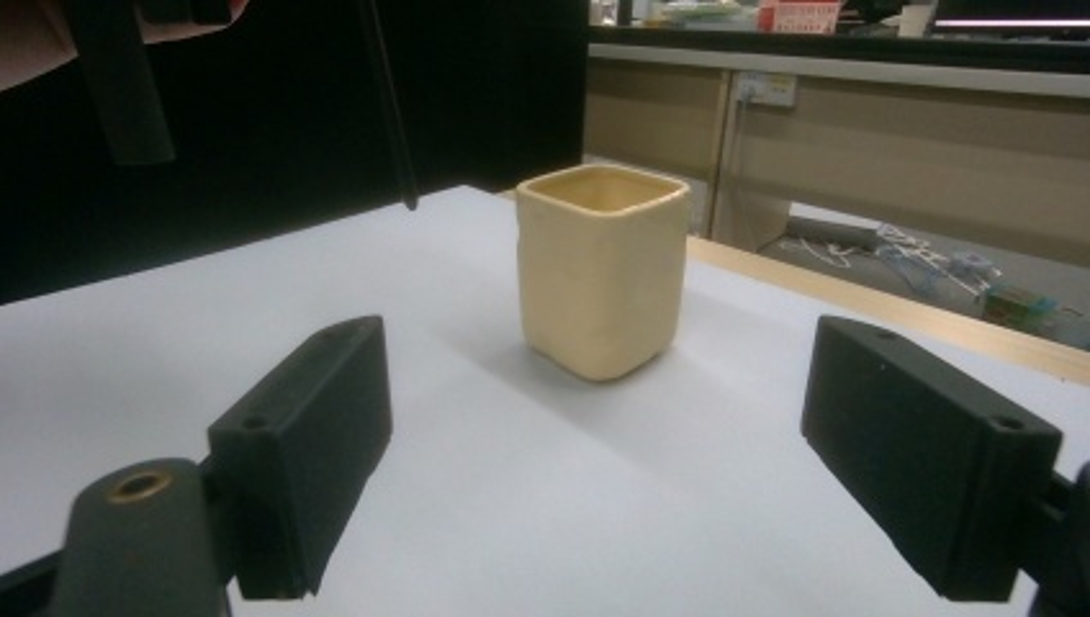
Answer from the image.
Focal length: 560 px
Estimate the actual length of the cup at pixel (587, 248). I need it in inches. Digits only.
Answer:
5.5
The cup at pixel (587, 248) width in inches? Digits only.
Answer:
3.8
I want to know how far the cup at pixel (587, 248) is from the camera. I need it in inches. Digits only.
Answer:
11.6
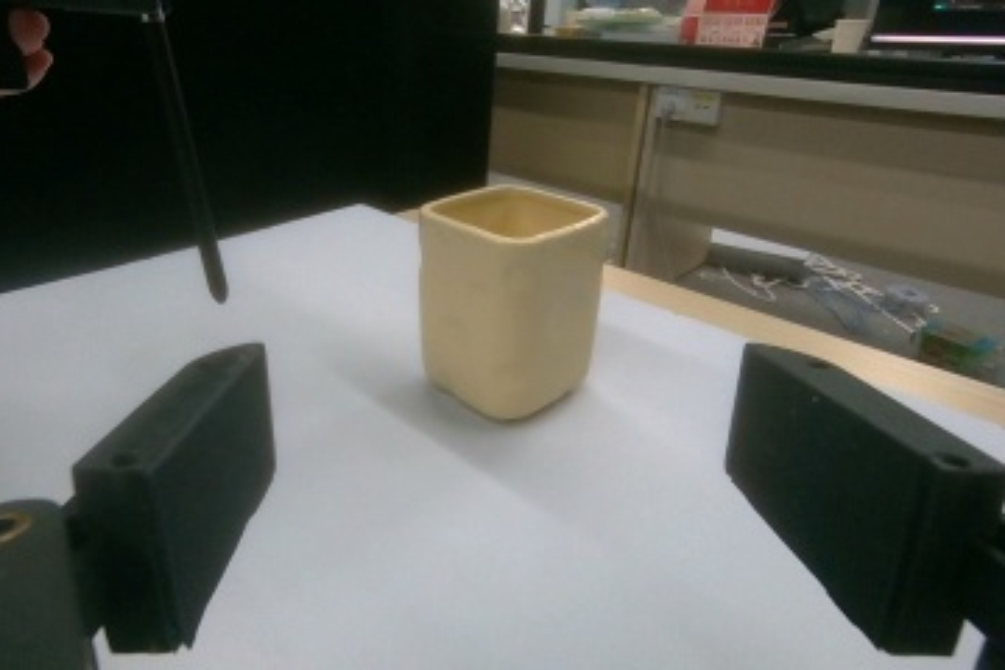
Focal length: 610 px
I want to know how far the cup at pixel (520, 272) is from the camera. I need it in inches. Digits only.
Answer:
11.5
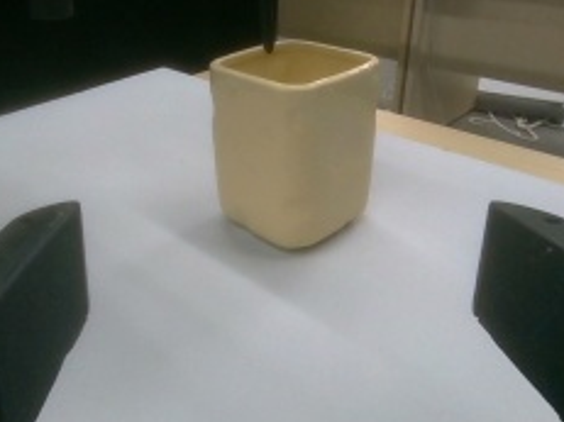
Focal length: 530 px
I want to know how far the cup at pixel (294, 93) is from the camera. I need it in inches. Digits only.
Answer:
11.0
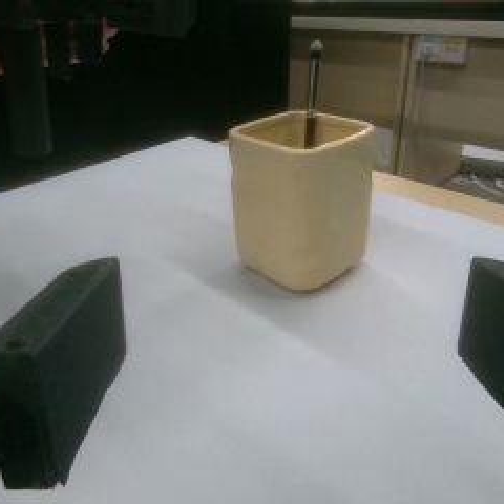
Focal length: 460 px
I want to know how far the cup is from the camera. I need it in inches. Digits only.
Answer:
11.4
